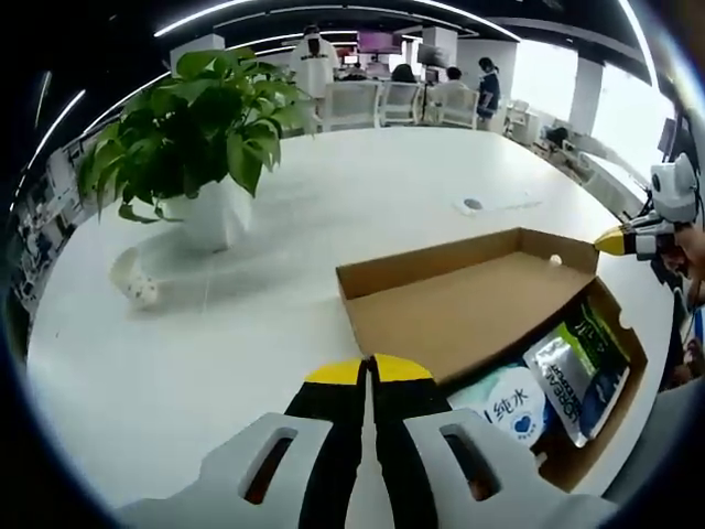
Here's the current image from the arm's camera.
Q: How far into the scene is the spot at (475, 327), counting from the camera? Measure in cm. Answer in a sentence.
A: The range from the camera to the spot at (475, 327) is 17.3 centimetres.
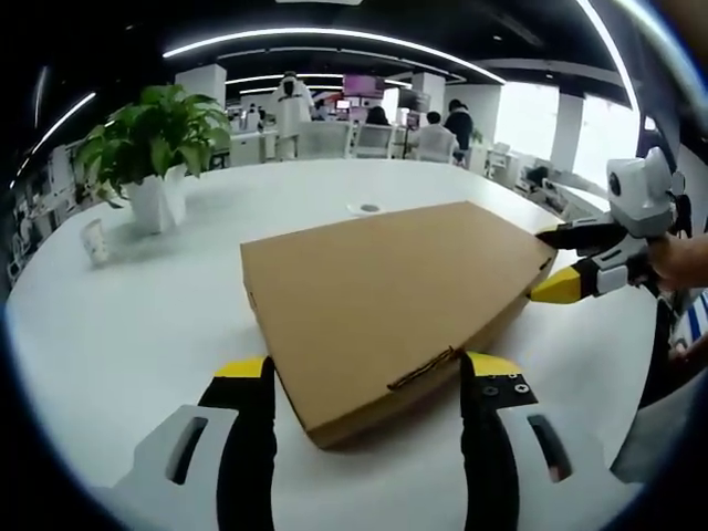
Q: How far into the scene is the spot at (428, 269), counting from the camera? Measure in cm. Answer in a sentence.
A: The range from the camera to the spot at (428, 269) is 15.8 centimetres.
